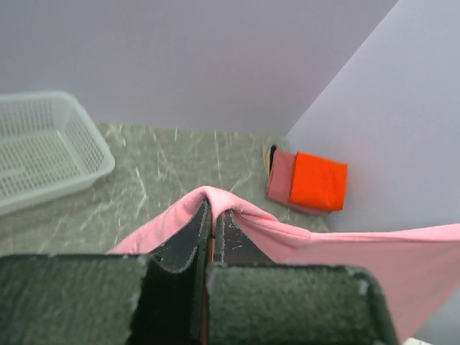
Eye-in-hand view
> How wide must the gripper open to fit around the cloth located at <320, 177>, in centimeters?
16.5 centimeters.
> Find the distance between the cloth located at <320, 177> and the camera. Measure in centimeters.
90.3 centimeters.
